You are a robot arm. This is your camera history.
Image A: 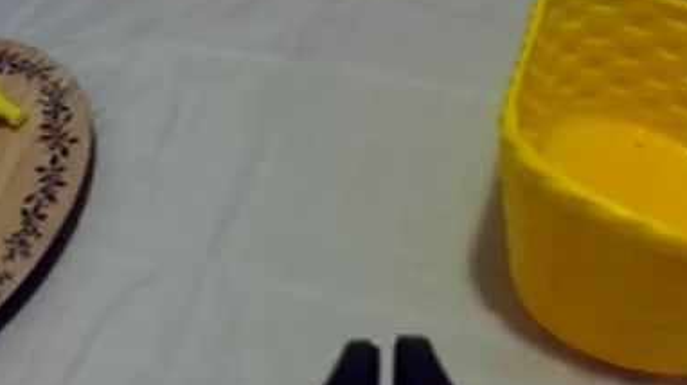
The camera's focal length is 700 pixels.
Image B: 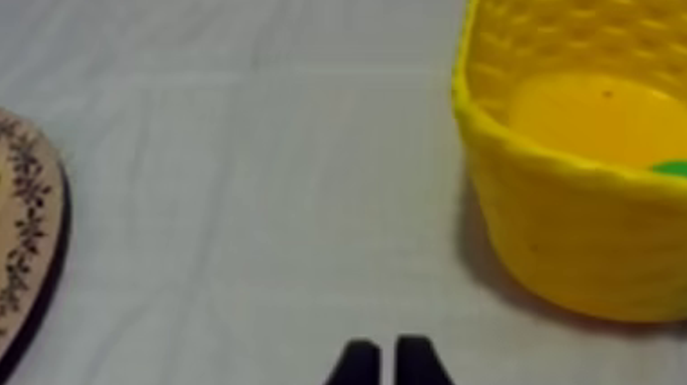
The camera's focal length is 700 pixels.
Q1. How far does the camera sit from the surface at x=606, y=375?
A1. 0.28 m

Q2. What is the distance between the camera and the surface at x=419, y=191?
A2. 0.37 m

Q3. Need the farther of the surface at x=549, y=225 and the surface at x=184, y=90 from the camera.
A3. the surface at x=184, y=90

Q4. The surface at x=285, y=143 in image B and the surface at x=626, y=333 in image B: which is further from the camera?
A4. the surface at x=285, y=143 in image B

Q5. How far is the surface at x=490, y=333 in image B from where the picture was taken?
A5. 0.30 m

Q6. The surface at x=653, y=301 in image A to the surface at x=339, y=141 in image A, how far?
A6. 0.20 m

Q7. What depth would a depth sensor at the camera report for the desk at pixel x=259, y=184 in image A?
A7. 0.37 m

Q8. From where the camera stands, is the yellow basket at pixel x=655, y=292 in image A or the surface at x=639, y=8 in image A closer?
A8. the yellow basket at pixel x=655, y=292 in image A

